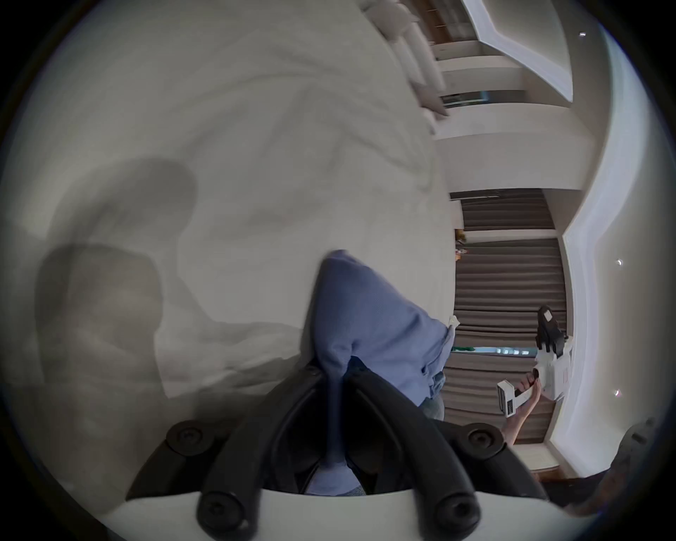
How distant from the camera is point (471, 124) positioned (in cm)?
129.1

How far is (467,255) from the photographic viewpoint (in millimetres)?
2945

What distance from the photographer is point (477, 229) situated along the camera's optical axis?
292.6 cm

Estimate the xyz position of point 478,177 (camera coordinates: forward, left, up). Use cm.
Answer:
(170.8, -155.0, 104.2)

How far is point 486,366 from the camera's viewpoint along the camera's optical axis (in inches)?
88.22

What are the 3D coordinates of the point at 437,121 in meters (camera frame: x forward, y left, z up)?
(1.531, -1.023, 1.554)

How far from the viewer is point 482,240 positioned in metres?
2.837

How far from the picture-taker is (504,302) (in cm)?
237.2

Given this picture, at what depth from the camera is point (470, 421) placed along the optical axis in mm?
2050

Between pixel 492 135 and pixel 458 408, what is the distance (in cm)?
355.2

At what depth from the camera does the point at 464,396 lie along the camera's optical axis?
226.6 cm

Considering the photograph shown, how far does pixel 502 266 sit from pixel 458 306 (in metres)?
1.012

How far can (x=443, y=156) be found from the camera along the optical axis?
1.633 m

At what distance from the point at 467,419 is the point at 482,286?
2.132m

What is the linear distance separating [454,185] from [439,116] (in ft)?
2.700

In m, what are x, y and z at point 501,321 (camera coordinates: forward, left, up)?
(2.326, -2.471, -0.757)

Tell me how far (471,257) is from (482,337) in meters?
1.320
